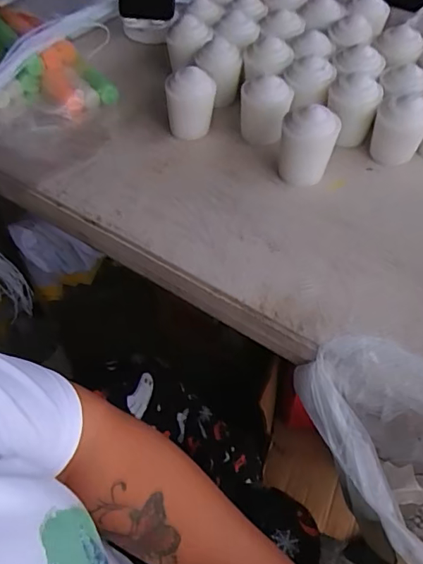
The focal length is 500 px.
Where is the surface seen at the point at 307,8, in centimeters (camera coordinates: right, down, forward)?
(12.0, -34.6, 68.7)

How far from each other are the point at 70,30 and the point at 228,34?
21.1 centimetres

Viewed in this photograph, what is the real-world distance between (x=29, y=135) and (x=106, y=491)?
0.439 metres

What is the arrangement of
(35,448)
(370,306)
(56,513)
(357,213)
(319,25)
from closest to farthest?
(56,513) < (35,448) < (370,306) < (357,213) < (319,25)

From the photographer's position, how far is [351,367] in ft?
1.418

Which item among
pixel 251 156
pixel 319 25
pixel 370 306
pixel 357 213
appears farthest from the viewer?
pixel 319 25

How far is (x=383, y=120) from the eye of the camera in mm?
566

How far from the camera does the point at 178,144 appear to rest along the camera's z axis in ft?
2.006

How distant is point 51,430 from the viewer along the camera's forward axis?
0.297 m

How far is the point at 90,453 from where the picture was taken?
334 millimetres

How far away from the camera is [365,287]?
1.556 ft

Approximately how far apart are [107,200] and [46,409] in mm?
293

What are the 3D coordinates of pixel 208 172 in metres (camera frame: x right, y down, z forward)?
(-0.004, -0.120, 0.573)

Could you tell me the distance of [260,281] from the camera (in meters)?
0.483

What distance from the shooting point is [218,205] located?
0.542 m

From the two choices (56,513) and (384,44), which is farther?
(384,44)

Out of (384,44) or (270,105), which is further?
(384,44)

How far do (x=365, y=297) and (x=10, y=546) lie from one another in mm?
362

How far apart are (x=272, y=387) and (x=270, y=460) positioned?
0.467 ft

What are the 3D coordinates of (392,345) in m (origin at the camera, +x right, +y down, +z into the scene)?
(0.157, 0.056, 0.443)

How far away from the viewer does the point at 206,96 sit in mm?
576

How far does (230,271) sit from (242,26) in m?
0.327

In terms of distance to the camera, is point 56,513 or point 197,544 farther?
point 197,544
